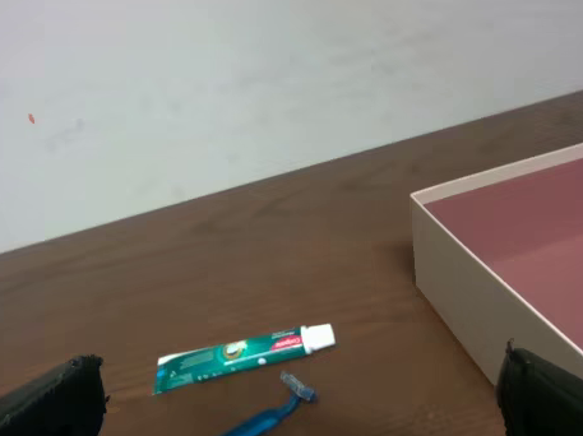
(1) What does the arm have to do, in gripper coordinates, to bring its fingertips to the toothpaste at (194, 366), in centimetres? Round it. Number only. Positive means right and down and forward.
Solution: [-8, 17, 17]
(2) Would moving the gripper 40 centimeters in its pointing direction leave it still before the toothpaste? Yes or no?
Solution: No
